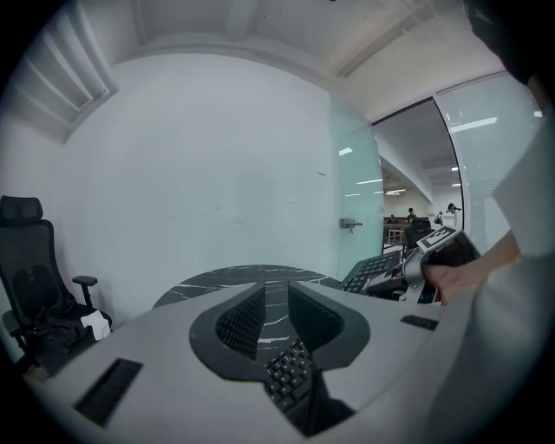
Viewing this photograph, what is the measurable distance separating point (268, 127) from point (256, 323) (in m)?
1.082

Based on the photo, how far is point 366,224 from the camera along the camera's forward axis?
46.32 inches

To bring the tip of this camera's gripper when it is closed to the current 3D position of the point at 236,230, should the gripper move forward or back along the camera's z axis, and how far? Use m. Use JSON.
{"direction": "forward", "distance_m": 0.671}

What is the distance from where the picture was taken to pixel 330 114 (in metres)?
1.079

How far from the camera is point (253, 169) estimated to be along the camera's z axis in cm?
81.8

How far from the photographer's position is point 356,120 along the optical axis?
3.966ft

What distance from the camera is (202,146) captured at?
2.261 feet

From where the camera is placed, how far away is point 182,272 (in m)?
0.651

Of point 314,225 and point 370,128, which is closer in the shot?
point 314,225

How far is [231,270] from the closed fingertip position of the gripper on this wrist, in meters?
0.700

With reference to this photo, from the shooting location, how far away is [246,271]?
70.6cm

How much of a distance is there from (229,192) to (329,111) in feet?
4.338

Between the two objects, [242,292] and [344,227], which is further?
[344,227]

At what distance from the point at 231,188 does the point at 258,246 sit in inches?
15.98

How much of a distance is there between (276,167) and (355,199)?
2.710 feet

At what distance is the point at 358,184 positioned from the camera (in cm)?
116.5

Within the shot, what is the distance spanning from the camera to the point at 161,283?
59.7 cm

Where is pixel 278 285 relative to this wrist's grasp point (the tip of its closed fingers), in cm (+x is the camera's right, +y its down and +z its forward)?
(0.3, 25.1, 45.7)

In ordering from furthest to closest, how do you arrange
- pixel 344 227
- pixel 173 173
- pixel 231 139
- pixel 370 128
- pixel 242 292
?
1. pixel 370 128
2. pixel 344 227
3. pixel 231 139
4. pixel 173 173
5. pixel 242 292

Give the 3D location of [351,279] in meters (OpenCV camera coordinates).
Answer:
(0.176, 0.140, 0.267)

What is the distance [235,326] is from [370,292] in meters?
0.247

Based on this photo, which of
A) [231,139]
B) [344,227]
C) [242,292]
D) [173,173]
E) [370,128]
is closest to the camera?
[242,292]

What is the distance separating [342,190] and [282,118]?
79.0cm

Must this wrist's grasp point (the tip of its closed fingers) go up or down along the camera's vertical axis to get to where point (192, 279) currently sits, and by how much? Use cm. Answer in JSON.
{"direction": "down", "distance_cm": 23.6}

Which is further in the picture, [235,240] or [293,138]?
[293,138]

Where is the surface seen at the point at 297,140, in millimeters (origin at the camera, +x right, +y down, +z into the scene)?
(163, -626, 937)

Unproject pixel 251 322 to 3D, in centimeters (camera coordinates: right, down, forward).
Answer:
(-1.8, 7.7, 8.3)
